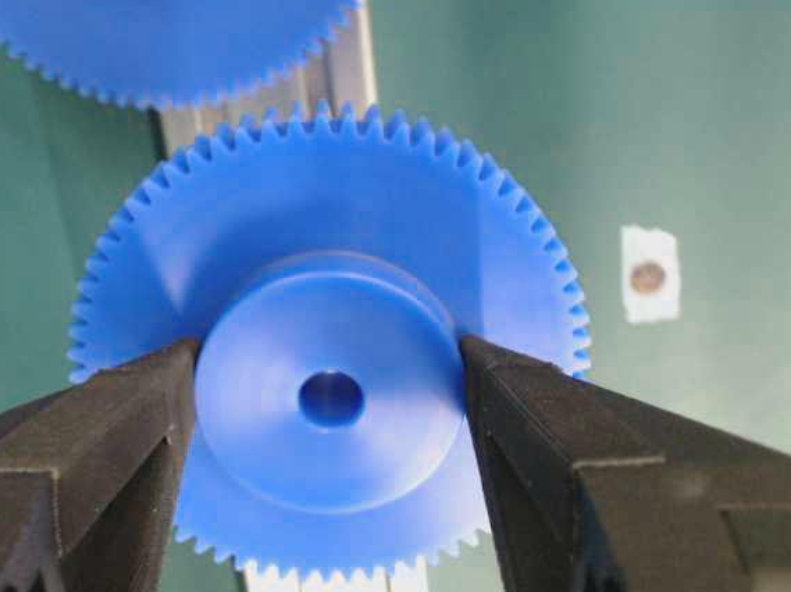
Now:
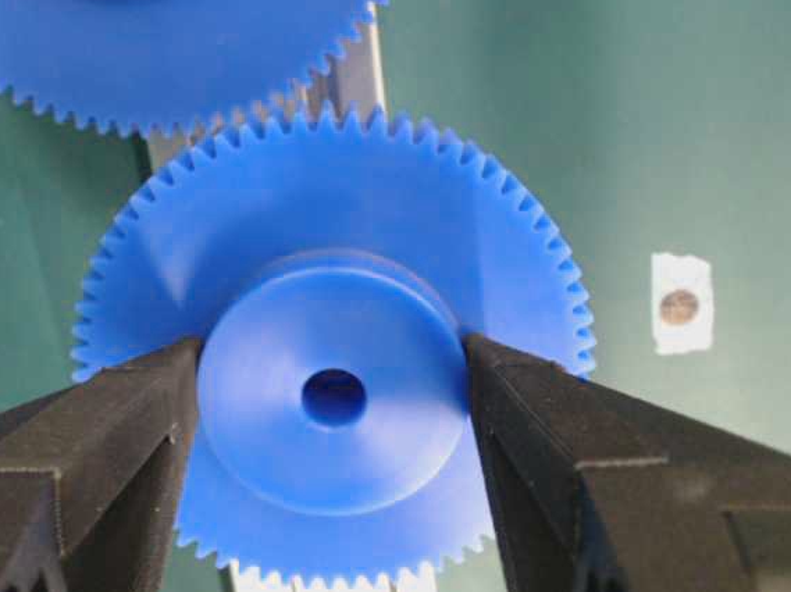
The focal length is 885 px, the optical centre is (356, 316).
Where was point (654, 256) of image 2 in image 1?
[623, 229]
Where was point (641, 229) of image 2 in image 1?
[612, 206]
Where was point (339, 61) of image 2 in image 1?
[331, 43]
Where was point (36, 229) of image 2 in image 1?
[61, 200]
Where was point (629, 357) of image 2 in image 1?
[601, 325]
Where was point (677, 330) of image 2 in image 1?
[646, 299]
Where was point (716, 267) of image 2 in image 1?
[682, 241]
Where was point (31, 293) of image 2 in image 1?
[55, 259]
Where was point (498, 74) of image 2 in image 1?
[479, 61]
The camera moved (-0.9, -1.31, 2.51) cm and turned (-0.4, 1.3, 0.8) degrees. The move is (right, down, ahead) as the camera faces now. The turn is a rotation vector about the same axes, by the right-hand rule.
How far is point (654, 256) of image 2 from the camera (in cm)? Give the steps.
In image 1: (623, 229)
Lens distortion: small
With the camera's turn undone = (623, 229) rotated by (0.4, -1.3, -0.8) degrees = (600, 220)
Shift in x = 600 - 654 = -54 px
Pixels from centre = 600 - 356 = 244 px
Depth = (focal length * move right - pixels from centre * move ahead) / shift = (885 * (-0.9) - 244 * 2.51) / (-54) = (-796.5 - 612.44) / (-54) = -1408.94 / (-54) = 26.1 cm
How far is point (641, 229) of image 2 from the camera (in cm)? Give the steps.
In image 1: (612, 206)
Lens distortion: small
With the camera's turn undone = (612, 206) rotated by (0.4, -1.3, -0.8) degrees = (589, 197)
Shift in x = 589 - 641 = -52 px
Pixels from centre = 589 - 356 = 233 px
Depth = (focal length * move right - pixels from centre * move ahead) / shift = (885 * (-0.9) - 233 * 2.51) / (-52) = (-796.5 - 584.83) / (-52) = -1381.33 / (-52) = 26.6 cm
